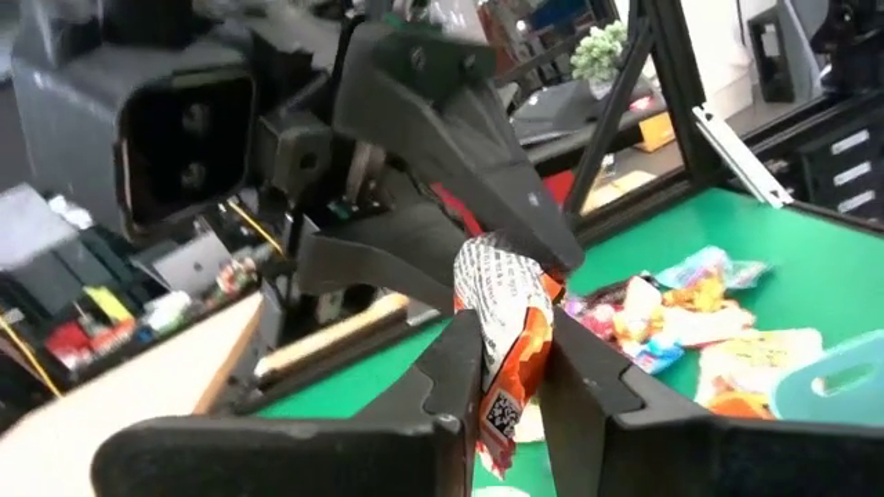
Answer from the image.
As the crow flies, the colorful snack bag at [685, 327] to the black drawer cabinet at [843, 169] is 0.416m.
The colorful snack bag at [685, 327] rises 0.028m from the table.
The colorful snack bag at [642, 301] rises 0.040m from the table.
